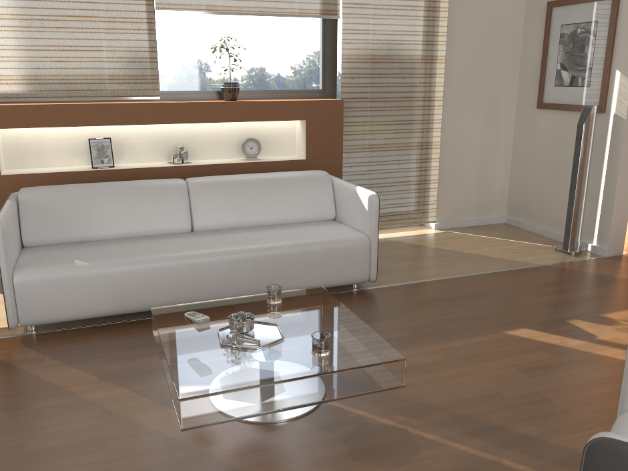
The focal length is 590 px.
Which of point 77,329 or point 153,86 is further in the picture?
point 153,86

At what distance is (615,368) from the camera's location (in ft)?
9.60

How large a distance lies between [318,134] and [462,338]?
2.23m

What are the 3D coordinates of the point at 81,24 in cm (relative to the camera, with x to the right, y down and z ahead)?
(-161, -146, 407)

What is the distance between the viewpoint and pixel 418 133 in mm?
5235

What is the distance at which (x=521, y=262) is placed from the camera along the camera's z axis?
4.58 m

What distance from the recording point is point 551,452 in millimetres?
2267

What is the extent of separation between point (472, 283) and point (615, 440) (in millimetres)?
2911

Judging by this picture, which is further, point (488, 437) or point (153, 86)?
point (153, 86)

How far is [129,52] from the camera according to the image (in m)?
4.23

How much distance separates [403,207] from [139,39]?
2.62 meters

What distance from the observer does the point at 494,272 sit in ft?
14.3

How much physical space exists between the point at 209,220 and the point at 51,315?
1.20 metres

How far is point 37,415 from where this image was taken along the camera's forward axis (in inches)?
97.9

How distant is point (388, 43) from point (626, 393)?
12.2ft

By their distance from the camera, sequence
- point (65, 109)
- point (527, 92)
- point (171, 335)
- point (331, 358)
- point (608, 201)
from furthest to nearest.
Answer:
point (527, 92), point (608, 201), point (65, 109), point (171, 335), point (331, 358)

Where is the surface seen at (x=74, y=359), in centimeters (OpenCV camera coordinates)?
(-122, 63, 298)

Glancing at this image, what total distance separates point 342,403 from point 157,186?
207cm

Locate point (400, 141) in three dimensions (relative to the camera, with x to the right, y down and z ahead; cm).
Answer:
(75, -82, 519)

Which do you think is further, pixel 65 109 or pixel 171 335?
pixel 65 109

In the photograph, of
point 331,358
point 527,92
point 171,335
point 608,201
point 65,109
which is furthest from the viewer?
point 527,92

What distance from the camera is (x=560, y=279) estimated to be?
419cm

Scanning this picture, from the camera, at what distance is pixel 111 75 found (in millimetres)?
4222
